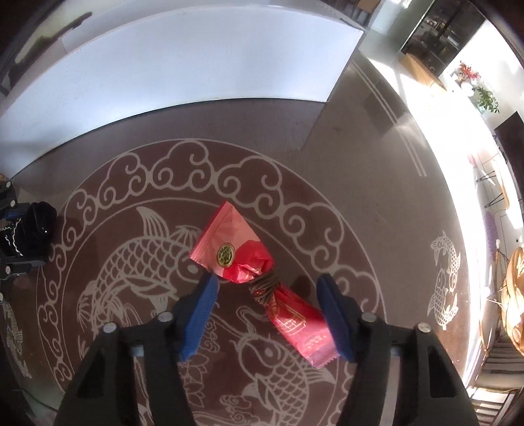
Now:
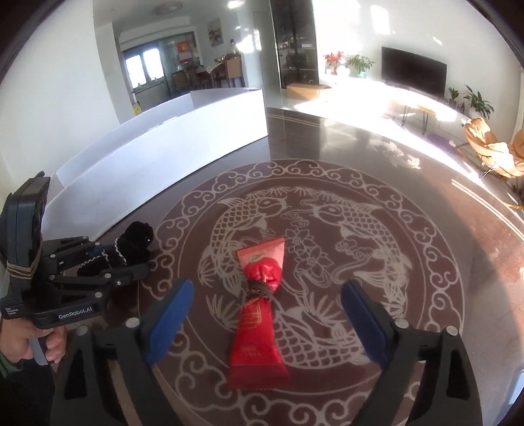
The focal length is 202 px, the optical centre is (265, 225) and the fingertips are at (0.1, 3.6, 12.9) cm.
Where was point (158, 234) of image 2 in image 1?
[67, 208]
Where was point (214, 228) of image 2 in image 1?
[110, 257]
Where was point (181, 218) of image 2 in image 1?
[93, 202]
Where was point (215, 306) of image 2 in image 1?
[82, 351]
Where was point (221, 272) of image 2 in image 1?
[94, 325]
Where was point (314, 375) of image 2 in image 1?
out of view
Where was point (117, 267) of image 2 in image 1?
[14, 257]
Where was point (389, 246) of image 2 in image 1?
[282, 424]
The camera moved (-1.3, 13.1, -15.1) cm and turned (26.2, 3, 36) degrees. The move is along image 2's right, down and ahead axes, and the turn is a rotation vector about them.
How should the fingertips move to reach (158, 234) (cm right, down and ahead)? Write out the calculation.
Match in image 1: (67, 208)
Lens distortion: too large to triangulate
Estimated depth ≈ 23.2 cm
Right of the camera ≈ -13.7 cm
Down from the camera ≈ 1.2 cm
From the fingertips = (right, down, depth) - fingertips = (-13.7, 1.2, 23.2) - (0.1, 3.6, 12.9) = (-13.8, -2.4, 10.3) cm
Would the fingertips close on that exact spot? no
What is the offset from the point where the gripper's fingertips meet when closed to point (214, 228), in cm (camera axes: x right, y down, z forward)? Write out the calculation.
Match in image 1: (110, 257)
Lens distortion: too large to triangulate
Estimated depth ≈ 22.7 cm
Right of the camera = (x - centre x) × depth / focal length = (214 - 265) × 22.7 / 202 = -5.7 cm
Down from the camera = (y - centre y) × depth / focal length = (228 - 225) × 22.7 / 202 = 0.3 cm
From the fingertips = (right, down, depth) - fingertips = (-5.7, 0.3, 22.7) - (0.1, 3.6, 12.9) = (-5.8, -3.3, 9.8) cm
Would the fingertips close on that exact spot? no
